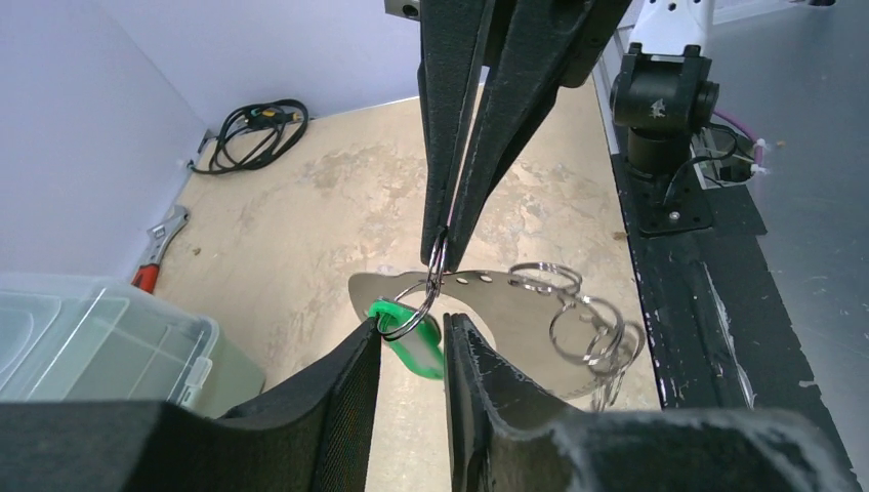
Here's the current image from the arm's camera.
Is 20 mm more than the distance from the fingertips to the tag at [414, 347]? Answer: yes
